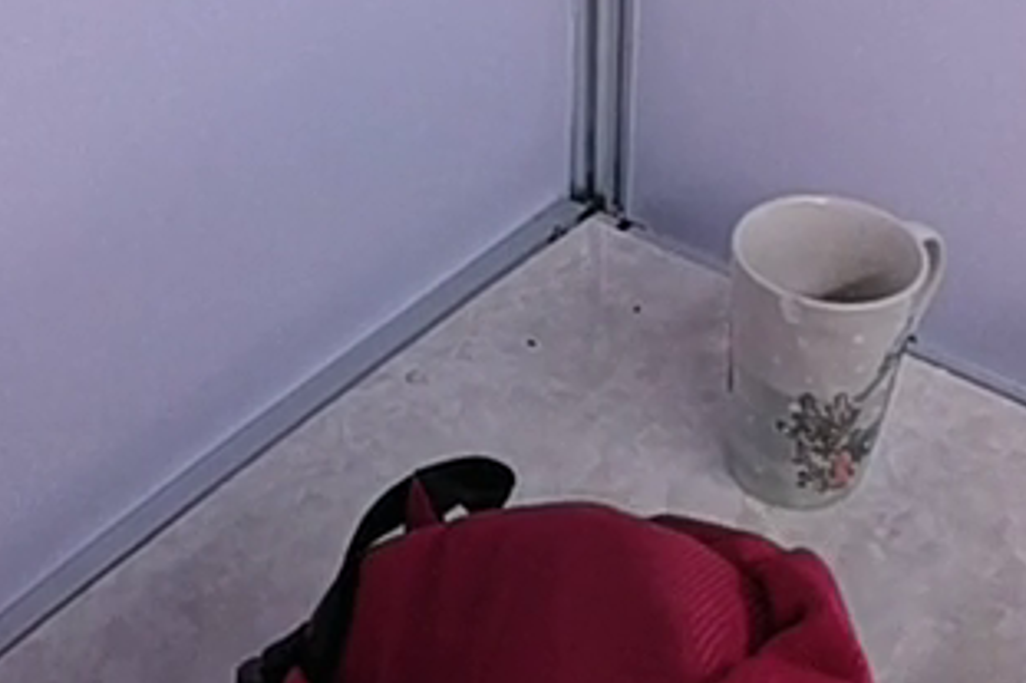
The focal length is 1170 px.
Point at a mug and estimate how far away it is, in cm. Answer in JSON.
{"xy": [809, 357], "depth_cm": 52.6}
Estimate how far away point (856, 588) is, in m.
0.56
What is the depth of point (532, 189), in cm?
82.1
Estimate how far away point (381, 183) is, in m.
0.68
